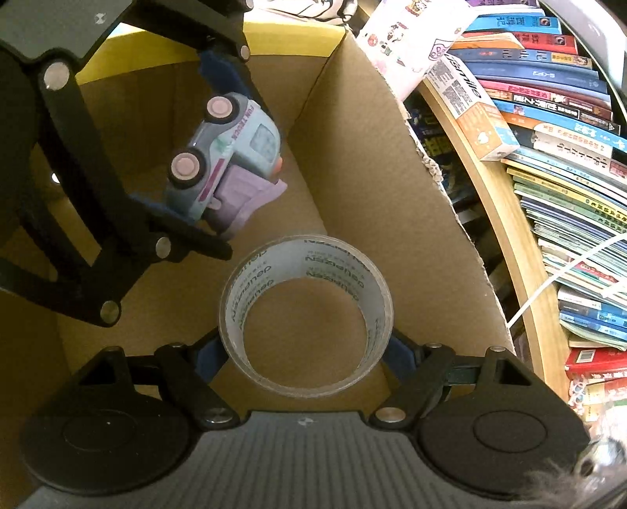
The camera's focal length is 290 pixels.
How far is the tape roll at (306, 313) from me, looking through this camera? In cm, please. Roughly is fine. 20
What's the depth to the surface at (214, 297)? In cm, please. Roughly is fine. 18
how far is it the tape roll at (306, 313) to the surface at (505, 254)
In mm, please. 228
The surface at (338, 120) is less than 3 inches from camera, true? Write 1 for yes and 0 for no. 0
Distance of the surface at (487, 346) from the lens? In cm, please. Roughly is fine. 12
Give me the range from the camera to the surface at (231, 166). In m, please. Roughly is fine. 0.11
